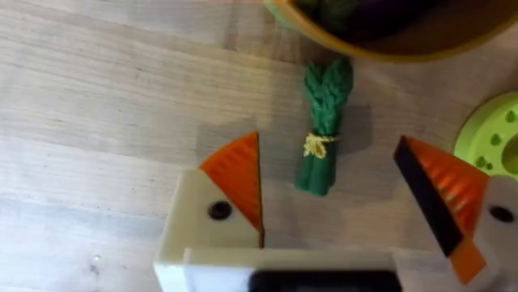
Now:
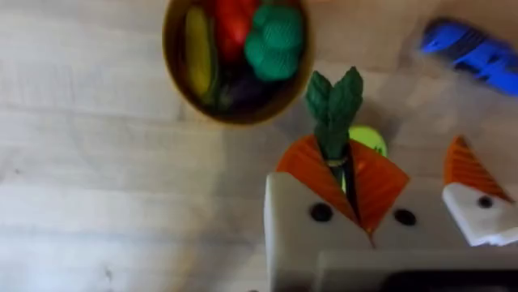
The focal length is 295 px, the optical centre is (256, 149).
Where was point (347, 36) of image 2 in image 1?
out of view
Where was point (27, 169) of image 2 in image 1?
out of view
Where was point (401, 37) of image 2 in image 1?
out of view
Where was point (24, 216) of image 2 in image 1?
out of view
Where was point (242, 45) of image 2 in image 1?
out of view
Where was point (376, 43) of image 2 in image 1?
out of view
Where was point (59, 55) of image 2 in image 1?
out of view
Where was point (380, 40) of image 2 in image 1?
out of view
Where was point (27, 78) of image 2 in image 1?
out of view
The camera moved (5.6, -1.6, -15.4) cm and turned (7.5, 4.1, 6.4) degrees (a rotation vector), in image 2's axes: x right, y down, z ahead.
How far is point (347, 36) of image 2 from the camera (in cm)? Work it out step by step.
Same point in image 1: out of view, so can't triangulate
Estimated depth ≈ 40.1 cm
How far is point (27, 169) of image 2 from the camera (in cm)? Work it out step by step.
Same point in image 1: out of view, so can't triangulate
Estimated depth ≈ 35.4 cm
